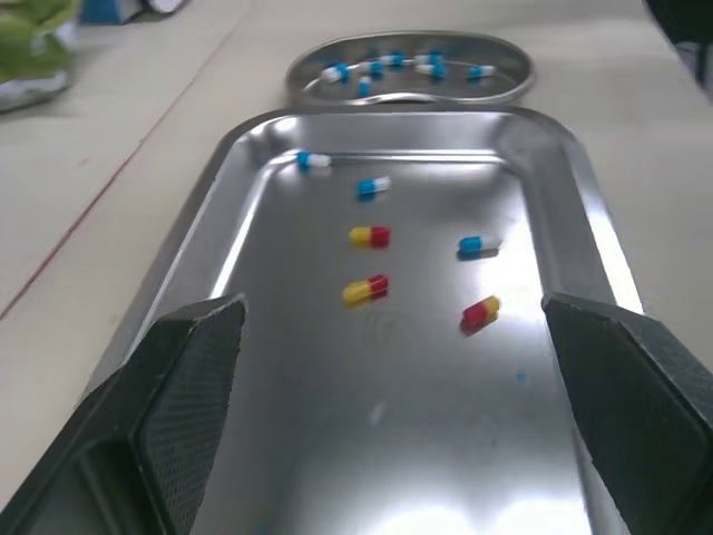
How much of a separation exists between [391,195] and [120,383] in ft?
0.692

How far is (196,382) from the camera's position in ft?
0.234

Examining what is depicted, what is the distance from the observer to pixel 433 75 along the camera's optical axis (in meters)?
0.349

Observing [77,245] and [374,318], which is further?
[77,245]

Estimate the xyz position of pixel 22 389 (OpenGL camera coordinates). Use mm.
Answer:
(-146, -52, -188)

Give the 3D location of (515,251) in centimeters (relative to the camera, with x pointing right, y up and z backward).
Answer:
(7.9, 1.0, -21.9)

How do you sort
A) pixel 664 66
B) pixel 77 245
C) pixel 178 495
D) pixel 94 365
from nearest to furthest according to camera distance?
pixel 178 495 → pixel 94 365 → pixel 77 245 → pixel 664 66

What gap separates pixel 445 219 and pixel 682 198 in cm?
12.5

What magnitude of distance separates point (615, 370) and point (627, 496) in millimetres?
20

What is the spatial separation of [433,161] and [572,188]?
3.44 inches

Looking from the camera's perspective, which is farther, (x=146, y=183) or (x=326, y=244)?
(x=146, y=183)

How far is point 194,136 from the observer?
1.037ft

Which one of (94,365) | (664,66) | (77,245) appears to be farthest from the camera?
(664,66)

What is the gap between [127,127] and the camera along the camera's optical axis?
33.5cm

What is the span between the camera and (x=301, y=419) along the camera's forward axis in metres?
0.172

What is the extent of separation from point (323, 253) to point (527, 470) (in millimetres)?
136

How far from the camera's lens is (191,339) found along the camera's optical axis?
0.231 feet

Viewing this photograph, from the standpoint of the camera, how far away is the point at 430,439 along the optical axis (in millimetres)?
162

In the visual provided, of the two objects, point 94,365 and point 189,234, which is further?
point 189,234

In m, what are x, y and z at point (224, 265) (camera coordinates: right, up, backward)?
(-0.070, 0.003, -0.229)

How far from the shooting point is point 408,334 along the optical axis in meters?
0.193

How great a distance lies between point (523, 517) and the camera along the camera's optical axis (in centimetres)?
14.3

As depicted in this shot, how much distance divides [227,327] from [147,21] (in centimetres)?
54.3
